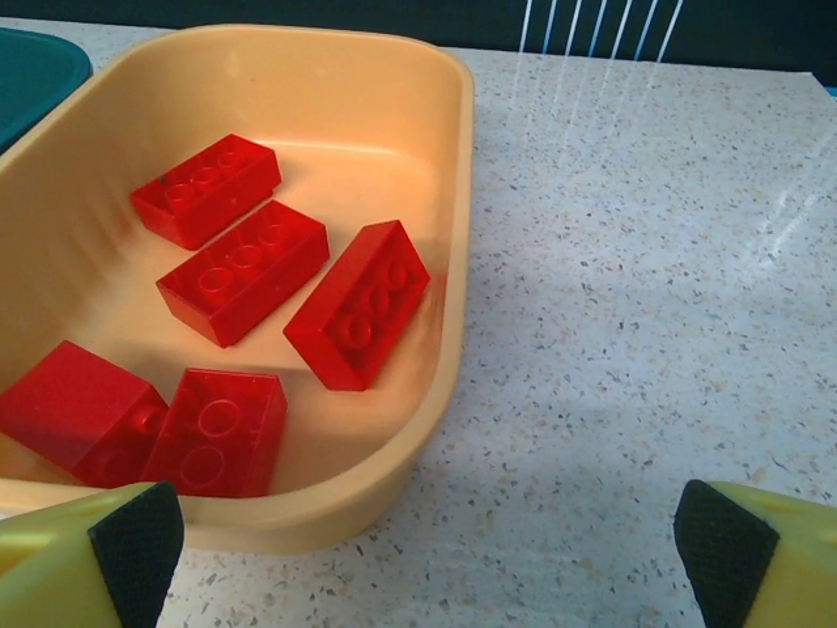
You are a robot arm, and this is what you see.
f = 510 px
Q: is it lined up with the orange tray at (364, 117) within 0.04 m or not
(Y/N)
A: N
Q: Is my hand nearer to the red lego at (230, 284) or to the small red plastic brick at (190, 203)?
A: Between the red lego at (230, 284) and the small red plastic brick at (190, 203), the end effector is closest to the red lego.
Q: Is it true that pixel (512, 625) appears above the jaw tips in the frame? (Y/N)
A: N.
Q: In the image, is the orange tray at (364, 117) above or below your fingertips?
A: The orange tray at (364, 117) appears above the fingertips in the image.
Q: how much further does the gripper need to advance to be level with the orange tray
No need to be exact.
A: In the pointing direction, the distance still to close between the jaws and the orange tray is 0.24 m.
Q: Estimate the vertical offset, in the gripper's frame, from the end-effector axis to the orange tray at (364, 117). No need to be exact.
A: For the arm to point straight at the orange tray at (364, 117), its up/down shift in gripper coordinates is 0.05 m up.
